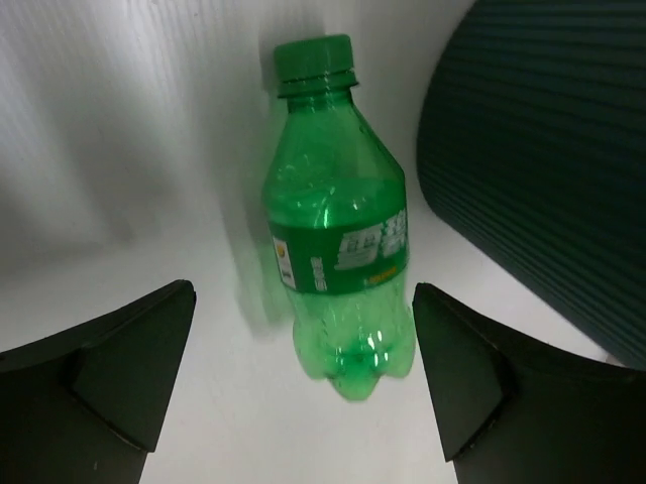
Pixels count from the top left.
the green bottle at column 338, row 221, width 5.7 cm
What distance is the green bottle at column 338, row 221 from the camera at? 14.9 cm
